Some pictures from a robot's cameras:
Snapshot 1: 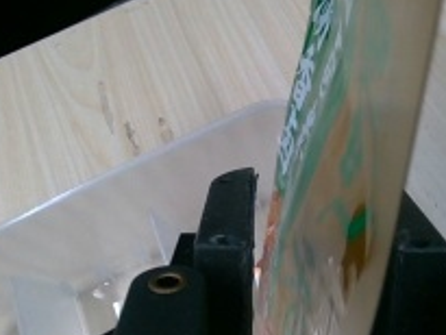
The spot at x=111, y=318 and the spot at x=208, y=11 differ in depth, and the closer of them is the spot at x=111, y=318.
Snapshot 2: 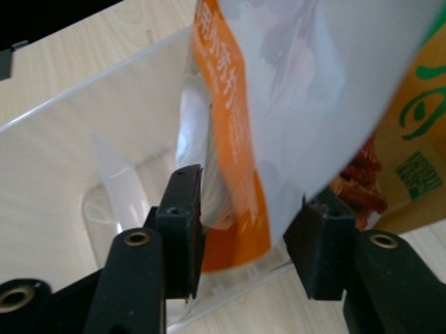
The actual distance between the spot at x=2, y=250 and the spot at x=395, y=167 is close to 19.7 cm.
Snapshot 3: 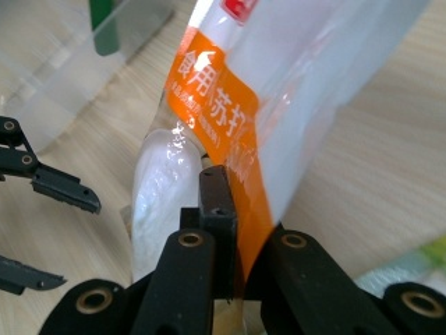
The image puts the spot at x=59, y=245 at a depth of 23.3 cm.
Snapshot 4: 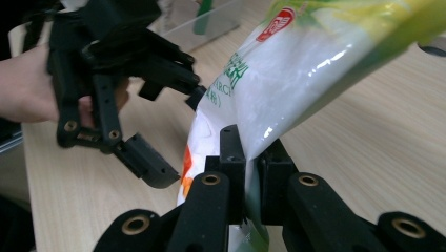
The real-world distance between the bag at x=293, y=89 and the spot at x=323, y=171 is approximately 17.2 cm.
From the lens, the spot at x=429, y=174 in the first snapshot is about 28.8 cm away.
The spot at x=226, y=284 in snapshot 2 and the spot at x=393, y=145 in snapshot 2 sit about 14.4 cm from each other.
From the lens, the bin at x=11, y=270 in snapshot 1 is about 25.4 cm away.
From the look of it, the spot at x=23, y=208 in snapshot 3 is 26.3 cm from the camera.
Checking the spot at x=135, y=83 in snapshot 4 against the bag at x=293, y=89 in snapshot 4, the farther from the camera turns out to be the spot at x=135, y=83 in snapshot 4.
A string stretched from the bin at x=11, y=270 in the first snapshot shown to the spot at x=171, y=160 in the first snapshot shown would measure 10.6 cm.
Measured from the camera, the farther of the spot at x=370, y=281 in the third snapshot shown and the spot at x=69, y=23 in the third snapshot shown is the spot at x=69, y=23 in the third snapshot shown.
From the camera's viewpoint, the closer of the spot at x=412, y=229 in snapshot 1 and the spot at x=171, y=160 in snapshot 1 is the spot at x=412, y=229 in snapshot 1.
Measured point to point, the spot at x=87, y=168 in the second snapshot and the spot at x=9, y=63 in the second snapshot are 20.6 cm apart.
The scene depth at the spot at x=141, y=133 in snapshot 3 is 25.7 cm.
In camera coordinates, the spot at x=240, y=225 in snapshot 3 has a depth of 8.0 cm.
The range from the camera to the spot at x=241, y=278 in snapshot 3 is 7.8 cm.
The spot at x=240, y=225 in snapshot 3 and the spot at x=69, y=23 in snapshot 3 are 38.3 cm apart.
